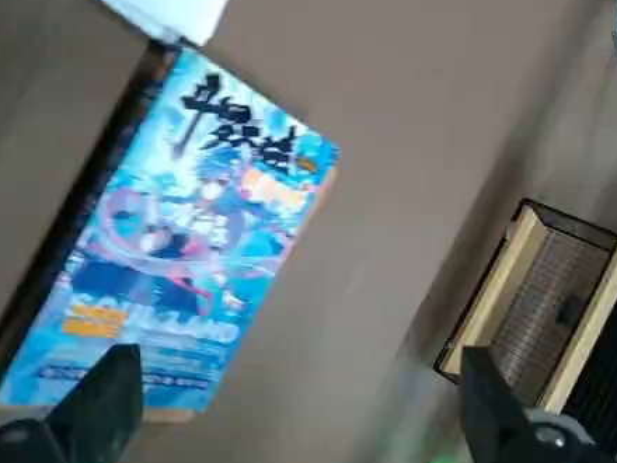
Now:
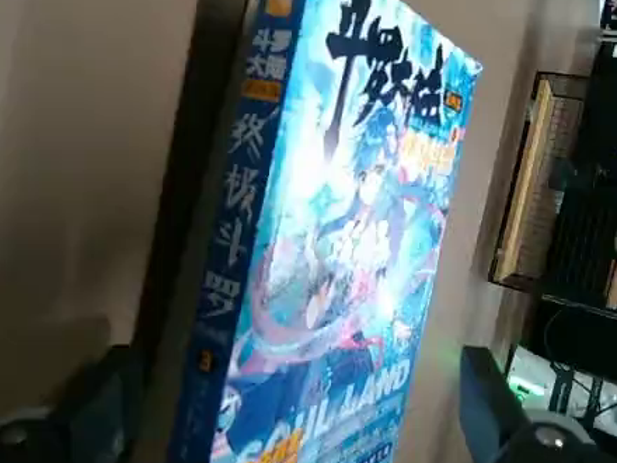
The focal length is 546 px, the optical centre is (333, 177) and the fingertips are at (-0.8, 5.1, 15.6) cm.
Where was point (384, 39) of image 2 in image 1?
[235, 110]
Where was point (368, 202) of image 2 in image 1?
[208, 198]
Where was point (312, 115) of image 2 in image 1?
[163, 132]
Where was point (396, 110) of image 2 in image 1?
[242, 152]
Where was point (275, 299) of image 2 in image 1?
[118, 219]
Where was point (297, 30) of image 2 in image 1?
[160, 89]
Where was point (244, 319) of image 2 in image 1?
[95, 219]
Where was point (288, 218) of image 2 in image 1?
[135, 178]
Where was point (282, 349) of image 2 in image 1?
[120, 251]
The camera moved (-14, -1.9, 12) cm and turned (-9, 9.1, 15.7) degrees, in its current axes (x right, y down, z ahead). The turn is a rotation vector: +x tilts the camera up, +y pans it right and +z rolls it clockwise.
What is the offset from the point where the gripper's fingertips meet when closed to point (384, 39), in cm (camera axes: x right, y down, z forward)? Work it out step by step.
In image 1: (235, 110)
Lens distortion: small
Corrected for the turn = (235, 110) rotated by (9, -9.1, -15.7) degrees = (111, 60)
Parallax in x = 111 - 384 = -273 px
Pixels from centre = 111 - 333 = -222 px
Depth = (focal length · move right - pixels from centre · move ahead) / parallax = (546 · (-14) - (-222) · 12) / (-273) = (-7644 - (-2664)) / (-273) = -4980 / (-273) = 18.2 cm
Right of the camera = (x - centre x) · depth / focal length = (384 - 333) · 18.2 / 546 = 1.7 cm
Down from the camera = (y - centre y) · depth / focal length = (39 - 177) · 18.2 / 546 = -4.6 cm
Offset = (right, down, depth) - fingertips = (1.7, -4.6, 18.2) - (-0.8, 5.1, 15.6) = (2.5, -9.7, 2.6) cm
Between the fingers? no
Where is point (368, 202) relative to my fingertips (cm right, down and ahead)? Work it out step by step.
In image 1: (208, 198)
Lens distortion: small
Corrected for the turn = (208, 198) rotated by (9, -9.1, -15.7) degrees = (112, 159)
Parallax in x = 112 - 368 = -256 px
Pixels from centre = 112 - 333 = -221 px
Depth = (focal length · move right - pixels from centre · move ahead) / parallax = (546 · (-14) - (-221) · 12) / (-256) = (-7644 - (-2652)) / (-256) = -4992 / (-256) = 19.5 cm
Right of the camera = (x - centre x) · depth / focal length = (368 - 333) · 19.5 / 546 = 1.2 cm
Down from the camera = (y - centre y) · depth / focal length = (202 - 177) · 19.5 / 546 = 0.9 cm
Offset = (right, down, depth) - fingertips = (1.2, 0.9, 19.5) - (-0.8, 5.1, 15.6) = (2.0, -4.2, 3.9) cm
Between the fingers? no
